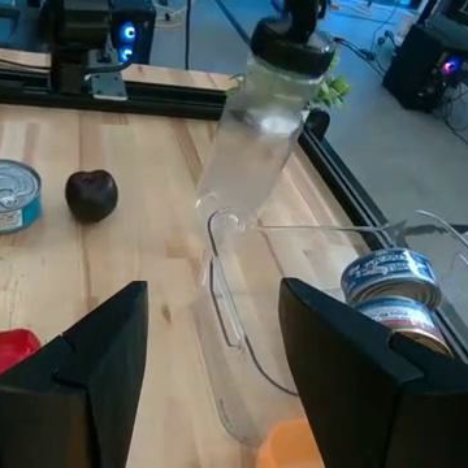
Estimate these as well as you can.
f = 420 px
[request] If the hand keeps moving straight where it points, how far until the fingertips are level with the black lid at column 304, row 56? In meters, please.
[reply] Approximately 0.251 m.
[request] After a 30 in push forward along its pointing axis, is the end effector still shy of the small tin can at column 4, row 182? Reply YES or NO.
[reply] NO.
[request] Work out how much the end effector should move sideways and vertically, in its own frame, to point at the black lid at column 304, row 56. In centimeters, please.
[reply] Right: 8.2 cm; up: 6.7 cm.
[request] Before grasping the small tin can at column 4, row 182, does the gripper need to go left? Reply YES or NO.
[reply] YES.
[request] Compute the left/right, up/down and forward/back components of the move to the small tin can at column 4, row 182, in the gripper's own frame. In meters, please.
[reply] Left: 0.194 m; down: 0.050 m; forward: 0.327 m.
